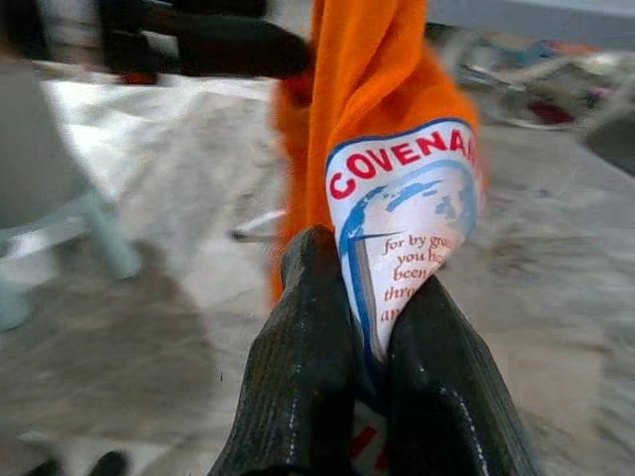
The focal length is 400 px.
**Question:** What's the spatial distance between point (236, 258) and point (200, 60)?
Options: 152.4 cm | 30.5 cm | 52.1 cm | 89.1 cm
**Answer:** 89.1 cm

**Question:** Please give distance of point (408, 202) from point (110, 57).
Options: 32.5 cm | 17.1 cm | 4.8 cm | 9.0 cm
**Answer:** 17.1 cm

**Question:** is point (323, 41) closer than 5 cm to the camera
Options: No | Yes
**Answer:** No

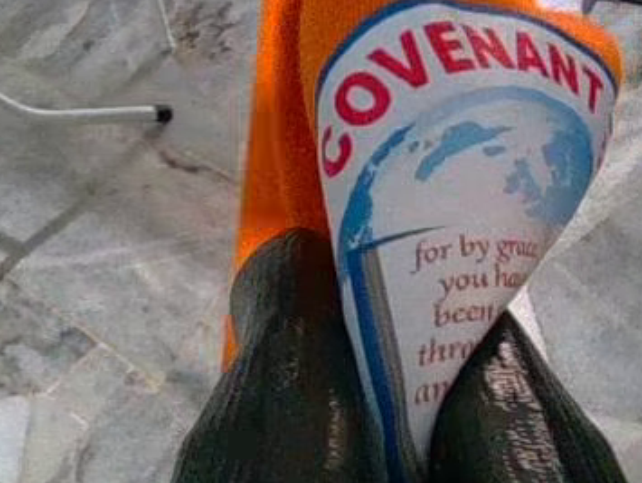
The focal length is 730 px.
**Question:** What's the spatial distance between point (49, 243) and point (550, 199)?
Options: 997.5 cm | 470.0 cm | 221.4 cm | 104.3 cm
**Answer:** 104.3 cm

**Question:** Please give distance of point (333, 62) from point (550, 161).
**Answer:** 2.3 cm

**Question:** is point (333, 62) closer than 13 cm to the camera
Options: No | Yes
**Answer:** Yes

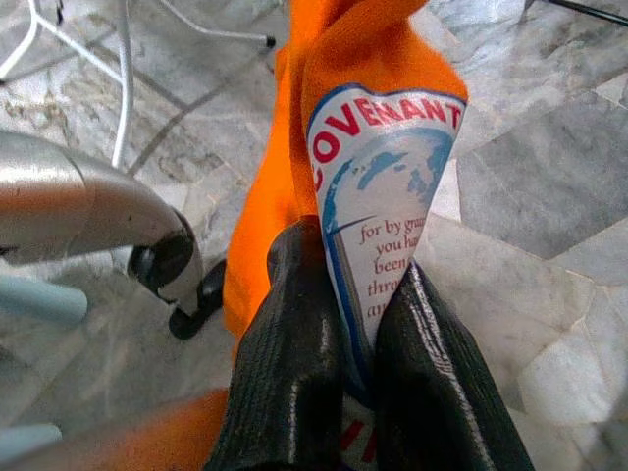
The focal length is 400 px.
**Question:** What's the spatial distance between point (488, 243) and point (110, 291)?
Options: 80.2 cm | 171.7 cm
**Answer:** 80.2 cm

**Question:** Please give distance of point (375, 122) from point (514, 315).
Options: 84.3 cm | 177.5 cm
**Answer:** 84.3 cm

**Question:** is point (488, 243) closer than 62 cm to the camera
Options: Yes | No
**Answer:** No

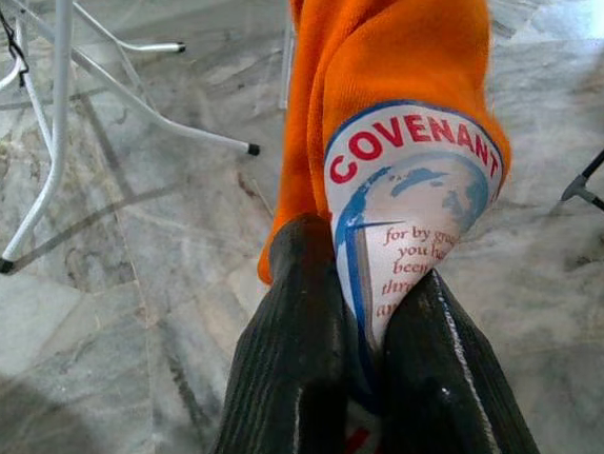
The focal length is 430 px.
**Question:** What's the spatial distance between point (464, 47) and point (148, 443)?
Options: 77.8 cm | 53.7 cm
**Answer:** 77.8 cm

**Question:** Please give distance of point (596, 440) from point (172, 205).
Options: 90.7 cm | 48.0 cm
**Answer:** 90.7 cm

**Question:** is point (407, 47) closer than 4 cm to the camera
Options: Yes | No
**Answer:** No

